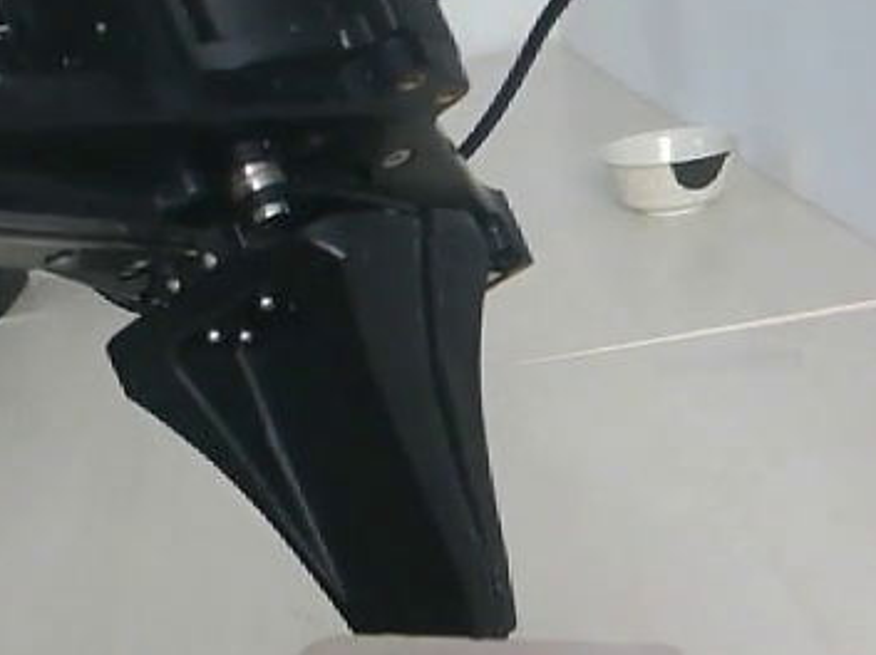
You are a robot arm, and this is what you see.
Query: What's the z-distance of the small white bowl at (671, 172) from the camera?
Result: 105.2 cm
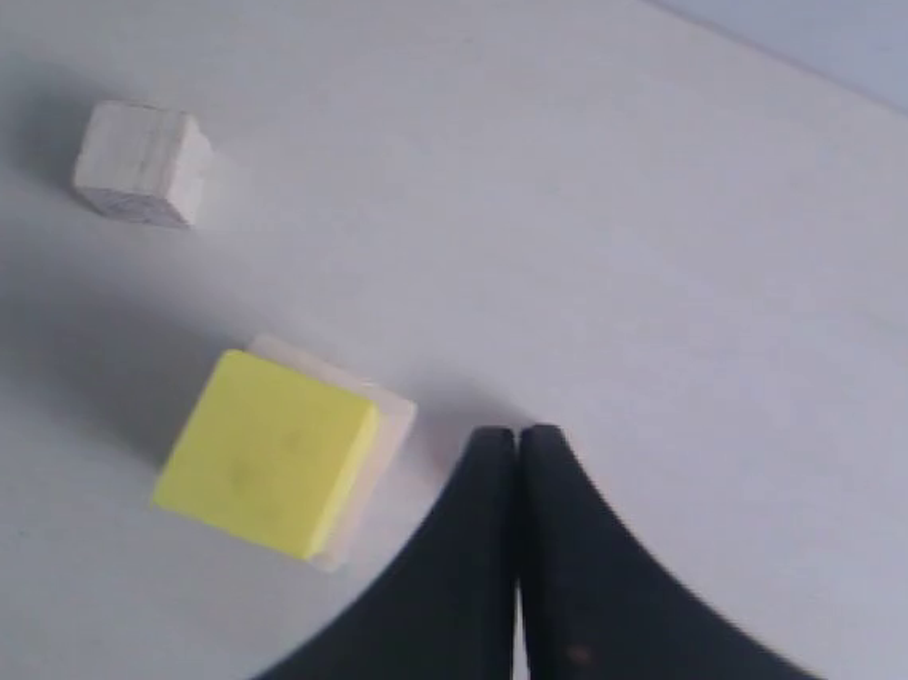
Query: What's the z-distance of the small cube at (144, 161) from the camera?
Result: 42.7 cm
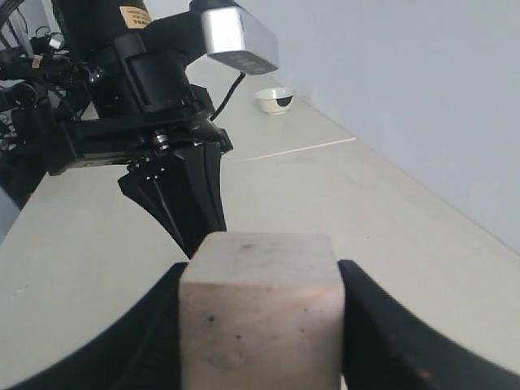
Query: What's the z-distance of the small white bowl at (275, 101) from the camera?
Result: 112.4 cm
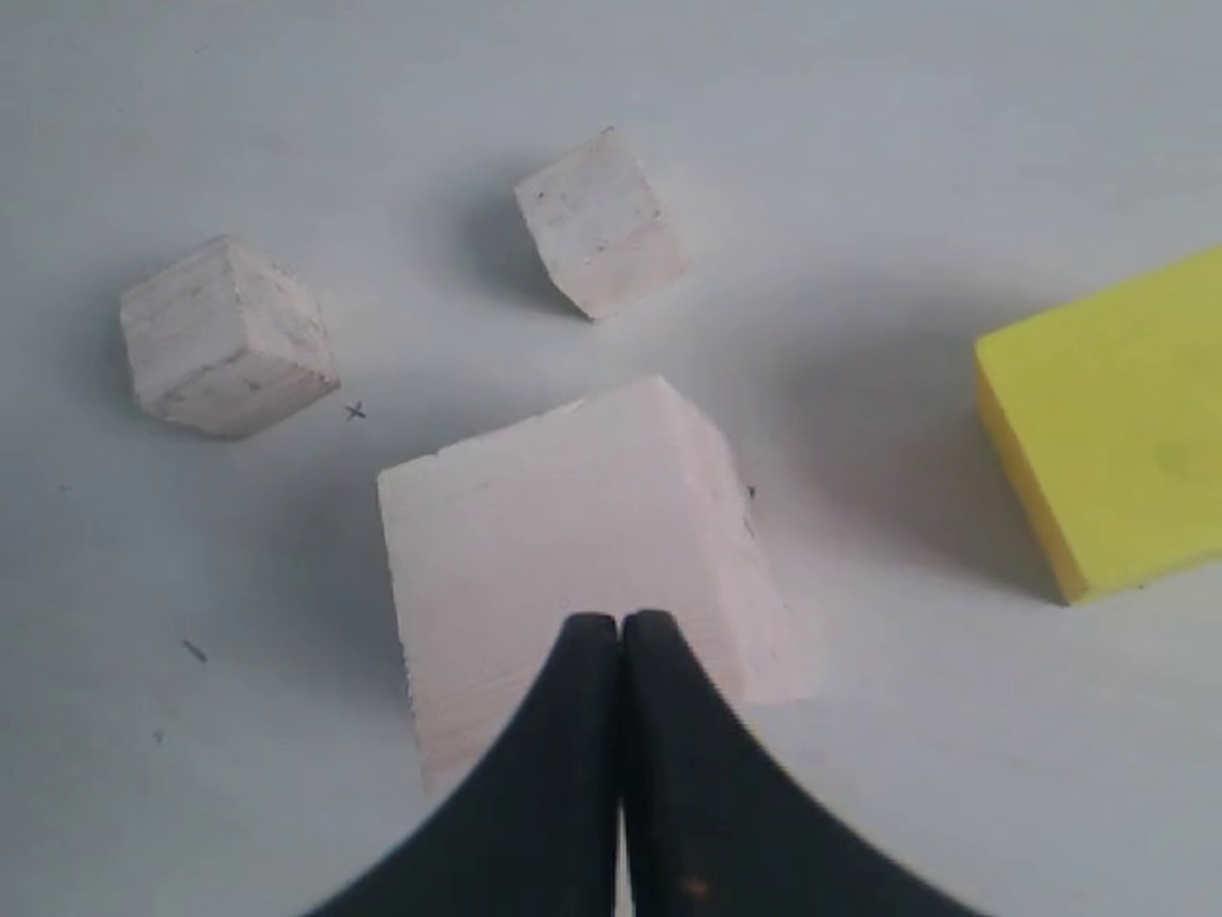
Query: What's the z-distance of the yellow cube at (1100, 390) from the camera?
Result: 20.7 cm
